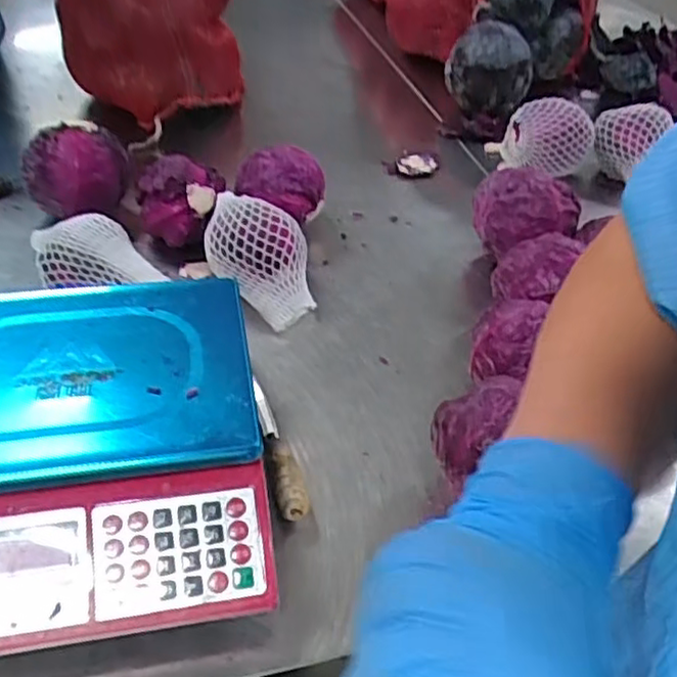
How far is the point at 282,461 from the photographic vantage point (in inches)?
24.38

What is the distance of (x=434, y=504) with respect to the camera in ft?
2.030

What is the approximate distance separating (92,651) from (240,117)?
3.400 ft

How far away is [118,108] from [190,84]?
157 mm

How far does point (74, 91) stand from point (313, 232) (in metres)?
0.657

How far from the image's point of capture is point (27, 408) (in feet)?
1.791

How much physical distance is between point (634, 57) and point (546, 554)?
135.8 centimetres

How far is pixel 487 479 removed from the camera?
0.948 ft

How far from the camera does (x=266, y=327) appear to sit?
795mm

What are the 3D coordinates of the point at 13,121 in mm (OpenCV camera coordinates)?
(-567, -379, 1225)

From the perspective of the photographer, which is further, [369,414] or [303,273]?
[303,273]

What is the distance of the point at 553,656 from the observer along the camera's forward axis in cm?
21.5

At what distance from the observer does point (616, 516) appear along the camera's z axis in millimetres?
268

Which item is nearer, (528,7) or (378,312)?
(378,312)

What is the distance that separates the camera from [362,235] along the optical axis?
0.953m

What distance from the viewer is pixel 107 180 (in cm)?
91.7

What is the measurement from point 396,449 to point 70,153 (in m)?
0.570

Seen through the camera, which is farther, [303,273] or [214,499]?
[303,273]

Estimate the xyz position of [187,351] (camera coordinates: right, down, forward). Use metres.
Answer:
(-0.129, 0.011, 0.602)

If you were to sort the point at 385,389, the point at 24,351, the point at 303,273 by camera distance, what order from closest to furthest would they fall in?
the point at 24,351 → the point at 385,389 → the point at 303,273

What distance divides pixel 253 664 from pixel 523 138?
84.3 cm

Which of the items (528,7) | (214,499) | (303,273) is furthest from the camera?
(528,7)

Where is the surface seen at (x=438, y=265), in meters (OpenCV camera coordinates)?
(0.128, -0.094, 0.898)
